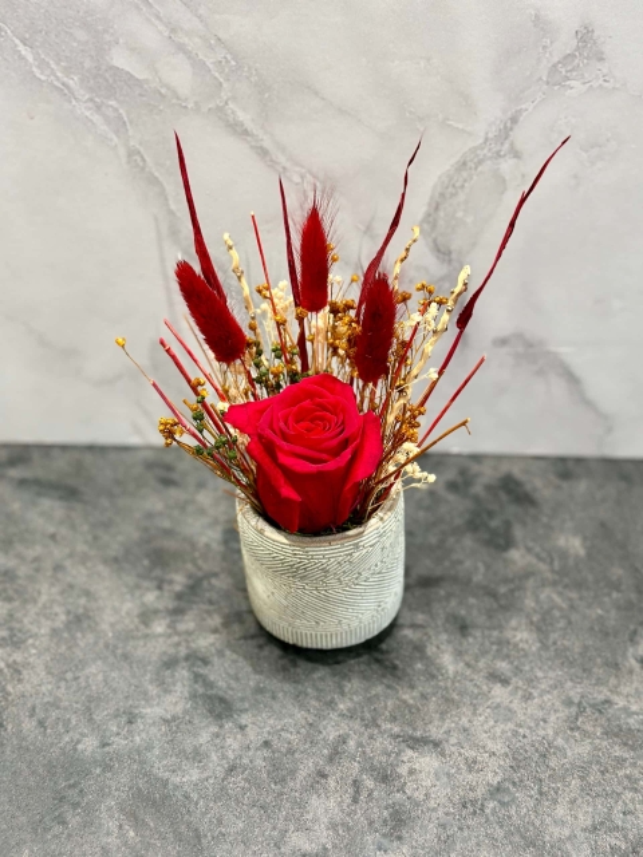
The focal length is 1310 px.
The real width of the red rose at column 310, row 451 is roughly 2.6 in.
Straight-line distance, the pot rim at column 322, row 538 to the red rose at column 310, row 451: 2.4 in.
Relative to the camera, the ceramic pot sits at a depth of 24.0 in.
